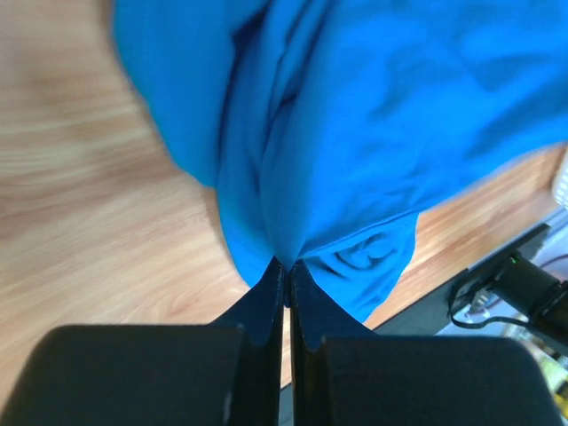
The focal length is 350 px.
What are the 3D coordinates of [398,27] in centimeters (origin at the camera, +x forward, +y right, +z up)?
(13.8, 4.4, 7.5)

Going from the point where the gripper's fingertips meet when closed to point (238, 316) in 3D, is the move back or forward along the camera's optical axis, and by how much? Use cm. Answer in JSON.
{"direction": "back", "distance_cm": 6.7}

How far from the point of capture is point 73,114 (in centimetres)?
12.4

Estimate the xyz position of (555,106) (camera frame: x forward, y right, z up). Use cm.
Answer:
(17.3, 13.4, 5.5)

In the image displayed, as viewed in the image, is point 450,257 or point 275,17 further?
point 450,257

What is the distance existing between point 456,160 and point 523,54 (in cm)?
5.8

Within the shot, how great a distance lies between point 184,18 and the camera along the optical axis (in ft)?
0.383

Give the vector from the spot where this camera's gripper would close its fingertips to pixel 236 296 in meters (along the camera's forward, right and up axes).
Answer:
(0.077, -0.034, -0.033)

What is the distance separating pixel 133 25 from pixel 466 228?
0.356 m

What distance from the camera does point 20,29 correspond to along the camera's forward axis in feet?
0.346

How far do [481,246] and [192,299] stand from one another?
1.183 feet

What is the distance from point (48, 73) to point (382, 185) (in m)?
0.136

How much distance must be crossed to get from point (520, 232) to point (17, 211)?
537 millimetres

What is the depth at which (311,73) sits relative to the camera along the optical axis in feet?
0.420

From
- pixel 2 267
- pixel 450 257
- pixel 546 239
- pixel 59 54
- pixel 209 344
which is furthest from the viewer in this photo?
pixel 546 239

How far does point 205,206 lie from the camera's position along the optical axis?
0.578 ft

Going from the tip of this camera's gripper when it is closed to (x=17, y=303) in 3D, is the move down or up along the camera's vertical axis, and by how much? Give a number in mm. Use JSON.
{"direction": "down", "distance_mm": 18}

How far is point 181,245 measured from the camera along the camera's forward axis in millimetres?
181

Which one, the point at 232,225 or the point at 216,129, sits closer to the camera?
the point at 216,129

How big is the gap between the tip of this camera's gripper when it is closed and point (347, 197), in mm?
38

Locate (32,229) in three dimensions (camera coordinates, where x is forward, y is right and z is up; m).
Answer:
(0.137, -0.104, -0.006)

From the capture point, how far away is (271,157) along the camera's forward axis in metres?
0.135

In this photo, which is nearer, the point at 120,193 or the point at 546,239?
the point at 120,193

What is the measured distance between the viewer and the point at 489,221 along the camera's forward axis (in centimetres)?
38.8

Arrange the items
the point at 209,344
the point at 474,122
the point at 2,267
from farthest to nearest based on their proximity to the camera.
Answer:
the point at 474,122 → the point at 2,267 → the point at 209,344

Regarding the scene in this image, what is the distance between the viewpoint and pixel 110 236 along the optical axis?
0.516 ft

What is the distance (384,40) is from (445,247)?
27.9 centimetres
